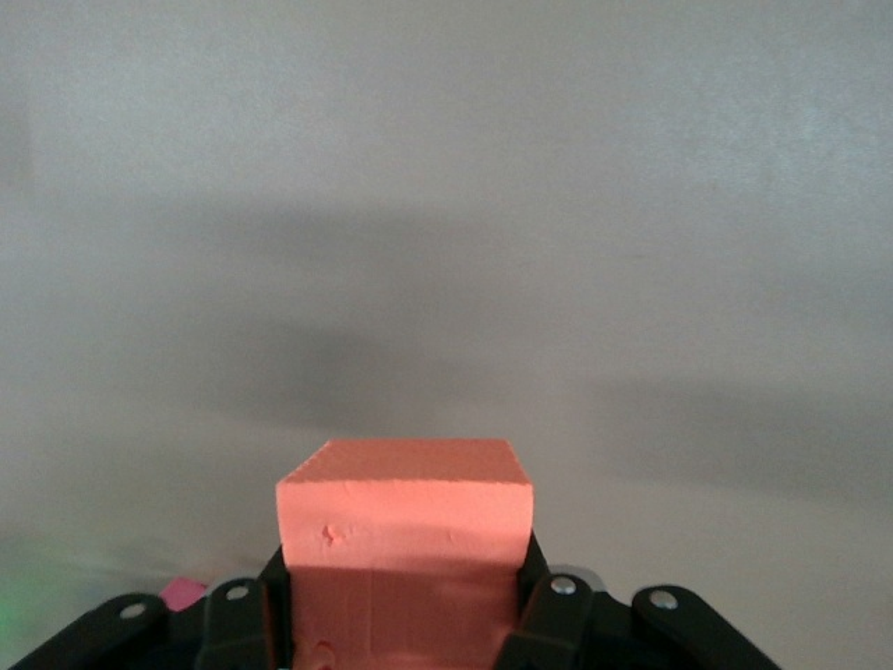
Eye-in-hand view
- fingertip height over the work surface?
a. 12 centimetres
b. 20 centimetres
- b
